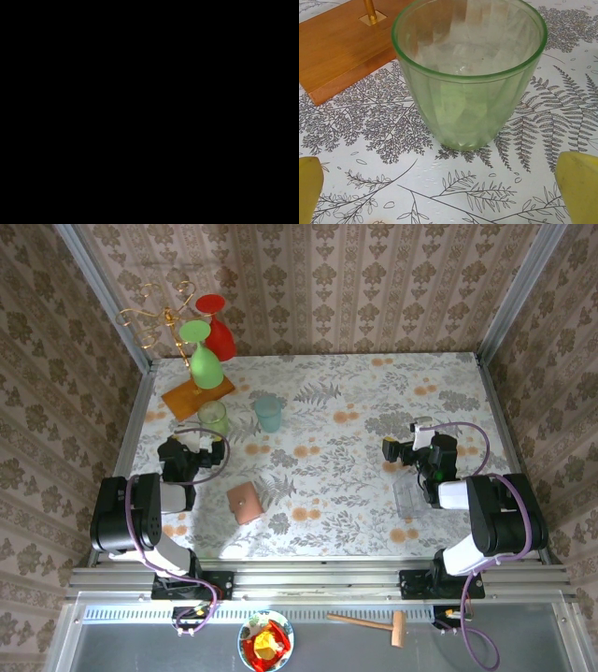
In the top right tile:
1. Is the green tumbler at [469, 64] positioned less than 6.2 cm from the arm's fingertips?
Nope.
